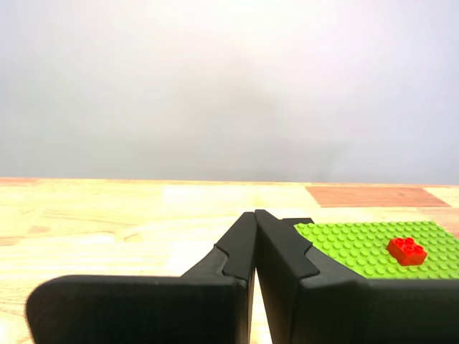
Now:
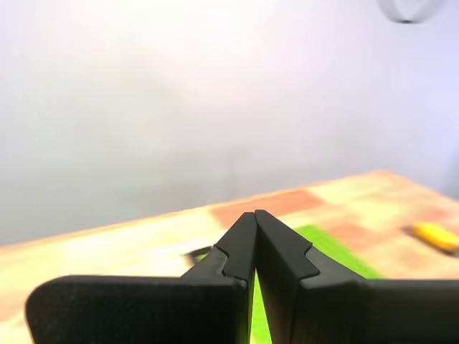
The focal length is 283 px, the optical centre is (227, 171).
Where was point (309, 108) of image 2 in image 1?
[426, 108]
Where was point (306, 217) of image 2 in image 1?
[420, 214]
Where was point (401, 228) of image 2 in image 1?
out of view
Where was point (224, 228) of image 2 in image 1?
[322, 205]
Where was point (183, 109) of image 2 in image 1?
[284, 93]
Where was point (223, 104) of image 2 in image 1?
[326, 93]
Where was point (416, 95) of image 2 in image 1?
out of view
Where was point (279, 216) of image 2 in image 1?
[386, 207]
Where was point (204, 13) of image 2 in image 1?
out of view
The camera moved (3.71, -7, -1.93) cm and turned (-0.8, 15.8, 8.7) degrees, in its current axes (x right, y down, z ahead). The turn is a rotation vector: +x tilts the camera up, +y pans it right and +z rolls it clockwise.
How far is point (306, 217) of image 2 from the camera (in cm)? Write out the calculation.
In image 1: (420, 214)
Lens distortion: small
With the camera's turn undone = (420, 214) rotated by (0.8, -15.8, -8.7) degrees = (325, 184)
Parallax in y = 184 - 217 = -33 px
Pixels from centre = 184 - 171 = 13 px
Depth = (focal length · move down - pixels from centre · move ahead) / parallax = (283 · (-7) - 13 · (-1.93)) / (-33) = (-1981 - (-25.09)) / (-33) = -1955.91 / (-33) = 59.3 cm
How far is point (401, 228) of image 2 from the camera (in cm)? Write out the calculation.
In image 1: out of view, so can't triangulate
Depth ≈ 58.5 cm
